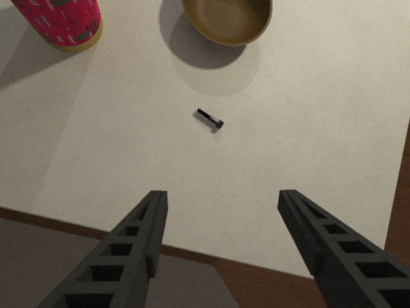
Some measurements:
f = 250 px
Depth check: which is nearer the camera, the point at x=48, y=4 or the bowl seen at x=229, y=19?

point at x=48, y=4

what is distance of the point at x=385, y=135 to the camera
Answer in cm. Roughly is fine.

35

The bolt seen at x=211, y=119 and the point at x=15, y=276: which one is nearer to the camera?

bolt seen at x=211, y=119

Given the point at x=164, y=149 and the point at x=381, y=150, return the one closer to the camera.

point at x=164, y=149

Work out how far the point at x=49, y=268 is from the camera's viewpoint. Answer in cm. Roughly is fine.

61

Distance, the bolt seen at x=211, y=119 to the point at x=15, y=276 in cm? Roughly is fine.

57

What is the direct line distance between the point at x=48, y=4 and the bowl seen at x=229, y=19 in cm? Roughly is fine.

20

